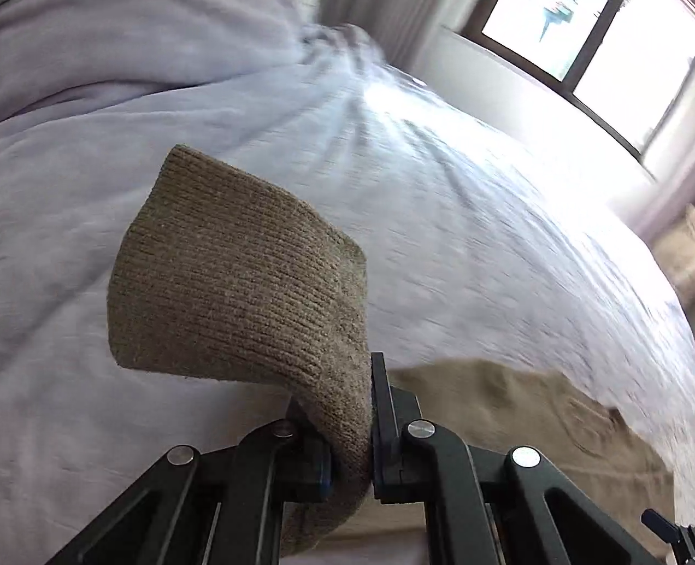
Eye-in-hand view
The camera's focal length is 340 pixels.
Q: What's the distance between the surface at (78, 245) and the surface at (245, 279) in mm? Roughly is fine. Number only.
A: 238
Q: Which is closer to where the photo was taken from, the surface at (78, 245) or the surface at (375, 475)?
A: surface at (375, 475)
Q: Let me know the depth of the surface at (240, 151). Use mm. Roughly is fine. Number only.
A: 387
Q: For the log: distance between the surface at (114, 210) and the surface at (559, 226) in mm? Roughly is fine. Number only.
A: 865
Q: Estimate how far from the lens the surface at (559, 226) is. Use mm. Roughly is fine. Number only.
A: 704
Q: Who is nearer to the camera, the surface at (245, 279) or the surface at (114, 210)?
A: surface at (245, 279)
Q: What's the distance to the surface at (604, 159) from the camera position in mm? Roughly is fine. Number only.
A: 1362
